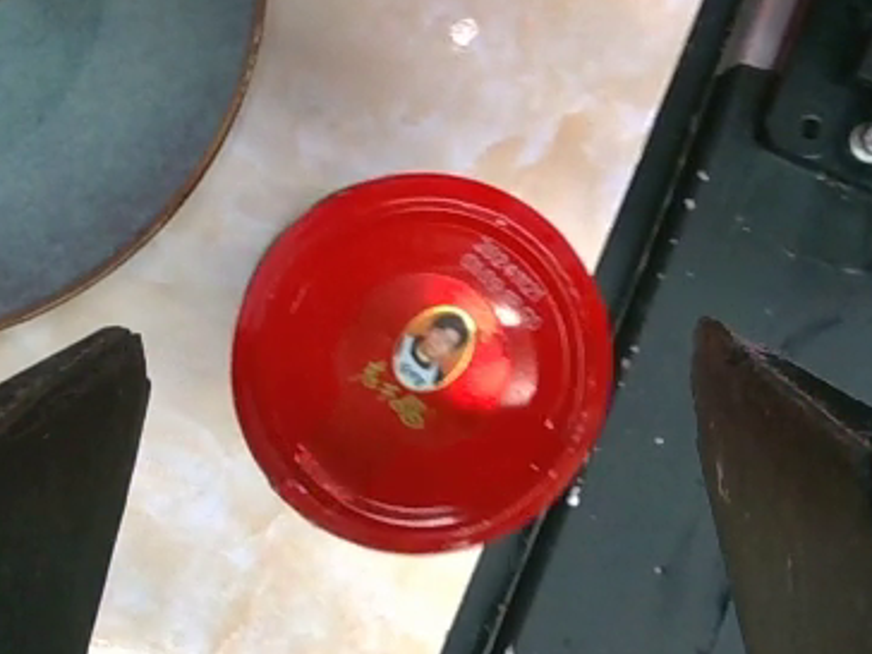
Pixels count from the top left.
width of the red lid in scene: 6.5 centimeters
